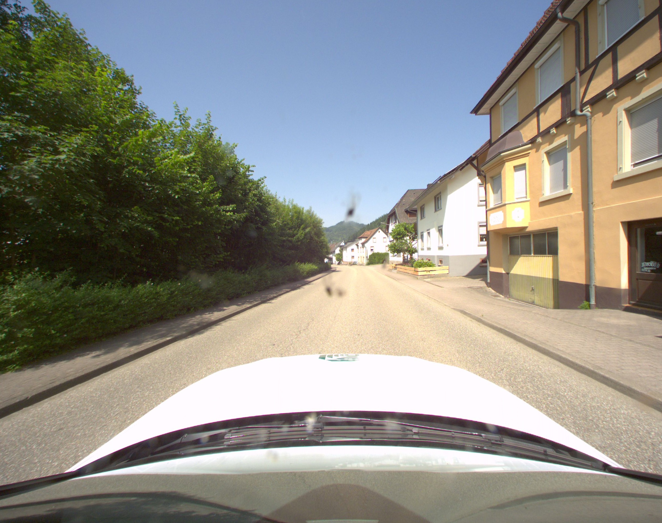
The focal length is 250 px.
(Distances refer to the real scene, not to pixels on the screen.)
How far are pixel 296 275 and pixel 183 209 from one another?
40.9 ft

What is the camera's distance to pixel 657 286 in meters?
5.77

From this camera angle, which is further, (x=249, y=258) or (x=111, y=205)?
(x=249, y=258)

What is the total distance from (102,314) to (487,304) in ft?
34.1

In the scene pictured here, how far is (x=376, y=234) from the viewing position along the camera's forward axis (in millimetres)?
78799

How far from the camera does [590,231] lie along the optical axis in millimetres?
7026

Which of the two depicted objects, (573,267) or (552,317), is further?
(573,267)

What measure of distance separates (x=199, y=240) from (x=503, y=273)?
45.3ft

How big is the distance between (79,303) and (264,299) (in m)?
6.44

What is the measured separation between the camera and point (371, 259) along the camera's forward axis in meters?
73.7

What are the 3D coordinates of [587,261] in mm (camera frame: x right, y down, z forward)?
(7371, 46, 7247)

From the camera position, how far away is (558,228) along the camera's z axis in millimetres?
8246

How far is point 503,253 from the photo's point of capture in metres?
11.5

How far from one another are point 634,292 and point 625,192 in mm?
2474

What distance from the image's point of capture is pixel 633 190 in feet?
19.8

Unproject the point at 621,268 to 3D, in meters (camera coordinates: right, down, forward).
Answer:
(7.41, 0.20, 6.42)

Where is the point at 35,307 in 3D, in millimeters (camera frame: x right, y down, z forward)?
(-5182, 808, 4269)

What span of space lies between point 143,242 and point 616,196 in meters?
14.7

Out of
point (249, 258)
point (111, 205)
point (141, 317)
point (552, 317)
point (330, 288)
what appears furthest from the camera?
point (249, 258)

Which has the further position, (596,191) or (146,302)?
(596,191)

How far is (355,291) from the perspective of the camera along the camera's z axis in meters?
12.9

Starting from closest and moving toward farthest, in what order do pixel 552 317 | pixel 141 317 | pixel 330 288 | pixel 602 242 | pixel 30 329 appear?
pixel 30 329 → pixel 552 317 → pixel 141 317 → pixel 602 242 → pixel 330 288

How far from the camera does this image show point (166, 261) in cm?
976
